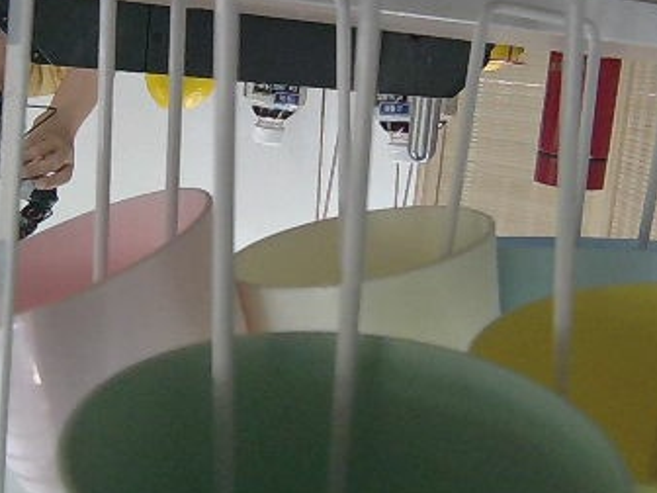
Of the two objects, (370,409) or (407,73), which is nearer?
(370,409)

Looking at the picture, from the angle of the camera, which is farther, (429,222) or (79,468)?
(429,222)

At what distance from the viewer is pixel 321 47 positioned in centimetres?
65.0

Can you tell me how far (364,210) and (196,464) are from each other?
0.165 feet

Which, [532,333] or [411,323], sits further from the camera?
[411,323]

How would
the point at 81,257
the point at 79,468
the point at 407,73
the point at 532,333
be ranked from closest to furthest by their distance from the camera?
the point at 79,468 < the point at 532,333 < the point at 81,257 < the point at 407,73

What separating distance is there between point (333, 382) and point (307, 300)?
0.196ft

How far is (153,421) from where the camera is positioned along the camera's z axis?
147 millimetres

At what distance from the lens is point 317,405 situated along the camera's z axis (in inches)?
6.32

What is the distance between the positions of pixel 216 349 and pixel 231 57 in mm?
46

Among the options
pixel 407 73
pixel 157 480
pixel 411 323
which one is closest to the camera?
pixel 157 480

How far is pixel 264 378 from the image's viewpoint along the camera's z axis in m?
0.16

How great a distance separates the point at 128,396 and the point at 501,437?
0.06 metres

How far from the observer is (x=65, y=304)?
0.18 meters

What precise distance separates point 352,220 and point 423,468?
0.04m

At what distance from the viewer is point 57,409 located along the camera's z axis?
0.19 m

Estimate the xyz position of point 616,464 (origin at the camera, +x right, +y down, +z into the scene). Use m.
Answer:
(0.038, 0.029, 0.126)

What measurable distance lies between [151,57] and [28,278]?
1.215 ft

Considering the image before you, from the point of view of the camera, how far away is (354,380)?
15.7cm

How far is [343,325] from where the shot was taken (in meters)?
0.15

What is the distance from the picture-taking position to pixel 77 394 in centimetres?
18.9

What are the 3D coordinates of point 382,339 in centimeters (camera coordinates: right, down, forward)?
(0.9, 1.6, 15.8)

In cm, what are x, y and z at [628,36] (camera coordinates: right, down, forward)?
(9.9, -7.0, 30.4)
